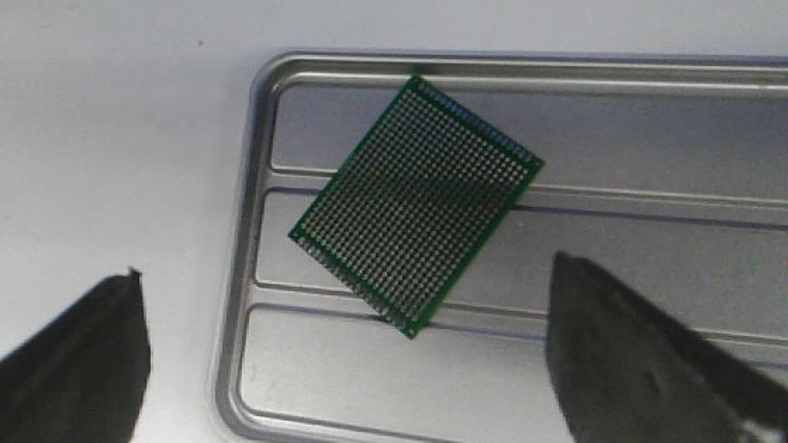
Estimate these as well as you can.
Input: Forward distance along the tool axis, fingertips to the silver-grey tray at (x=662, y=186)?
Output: About 12.3 centimetres along the axis.
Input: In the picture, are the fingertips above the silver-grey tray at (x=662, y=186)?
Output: No.
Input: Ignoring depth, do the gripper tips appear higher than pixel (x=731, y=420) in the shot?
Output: Yes.
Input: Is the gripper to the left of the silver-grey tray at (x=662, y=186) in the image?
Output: Yes.
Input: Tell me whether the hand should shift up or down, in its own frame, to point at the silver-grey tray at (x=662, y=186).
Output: The gripper should go down.
